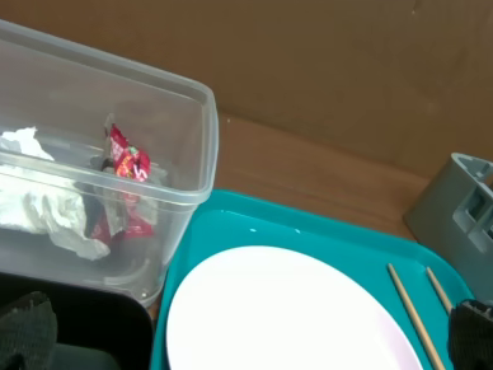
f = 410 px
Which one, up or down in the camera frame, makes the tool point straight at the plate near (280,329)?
down
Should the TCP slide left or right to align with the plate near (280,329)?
right
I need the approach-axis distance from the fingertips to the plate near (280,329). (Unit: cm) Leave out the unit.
14.8
